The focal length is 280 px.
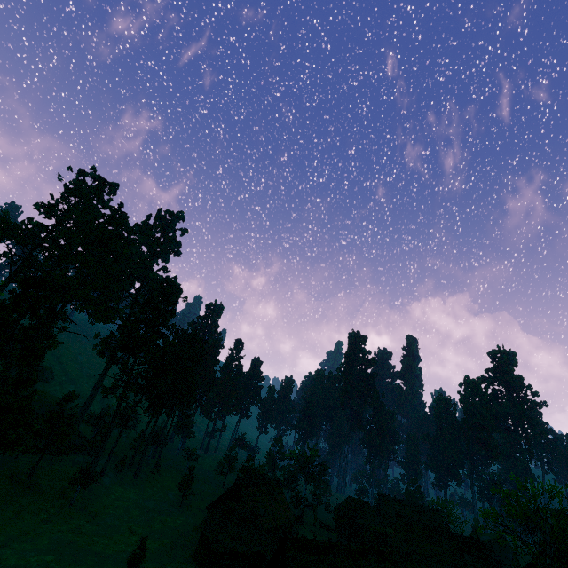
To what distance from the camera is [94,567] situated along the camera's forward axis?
91.4 feet

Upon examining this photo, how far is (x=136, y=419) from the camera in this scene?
224 feet

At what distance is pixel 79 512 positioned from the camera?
37406 millimetres

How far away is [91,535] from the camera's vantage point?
33.3m

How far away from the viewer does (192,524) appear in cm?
4256

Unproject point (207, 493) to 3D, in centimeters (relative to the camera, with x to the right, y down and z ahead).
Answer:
(-1577, 4312, 5834)

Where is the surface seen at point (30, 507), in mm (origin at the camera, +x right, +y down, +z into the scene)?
(-30446, 26820, 34125)

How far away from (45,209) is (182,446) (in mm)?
65377

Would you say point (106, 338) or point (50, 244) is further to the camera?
point (50, 244)

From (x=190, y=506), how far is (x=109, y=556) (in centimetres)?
2302

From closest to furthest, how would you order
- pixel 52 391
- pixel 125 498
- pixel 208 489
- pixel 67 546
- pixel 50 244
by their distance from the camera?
pixel 67 546 → pixel 125 498 → pixel 50 244 → pixel 208 489 → pixel 52 391

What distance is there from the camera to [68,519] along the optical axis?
116 feet

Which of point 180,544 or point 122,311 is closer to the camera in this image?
point 180,544

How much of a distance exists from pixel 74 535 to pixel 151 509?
42.8 feet

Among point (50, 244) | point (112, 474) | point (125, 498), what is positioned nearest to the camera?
point (125, 498)

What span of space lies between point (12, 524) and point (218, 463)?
46.4 m

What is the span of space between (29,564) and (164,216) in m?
70.9

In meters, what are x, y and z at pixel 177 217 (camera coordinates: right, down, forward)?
(-29.52, -18.41, 79.06)

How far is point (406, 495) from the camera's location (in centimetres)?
7356

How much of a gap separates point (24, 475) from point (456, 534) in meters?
61.8

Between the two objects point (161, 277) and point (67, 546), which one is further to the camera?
point (161, 277)

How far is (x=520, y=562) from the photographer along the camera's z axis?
64.0 meters

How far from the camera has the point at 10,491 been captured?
35375mm
